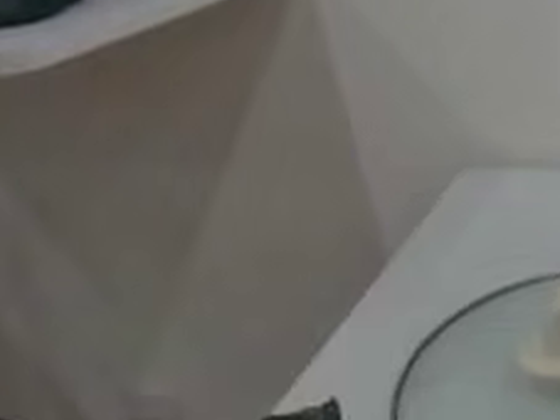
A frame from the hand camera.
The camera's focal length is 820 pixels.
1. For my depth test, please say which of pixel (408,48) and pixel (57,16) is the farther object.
pixel (408,48)
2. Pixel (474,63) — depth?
29 inches
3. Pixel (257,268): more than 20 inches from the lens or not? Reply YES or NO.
YES
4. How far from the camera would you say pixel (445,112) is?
30 inches
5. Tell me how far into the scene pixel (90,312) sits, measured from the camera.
45 inches
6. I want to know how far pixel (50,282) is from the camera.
46 inches
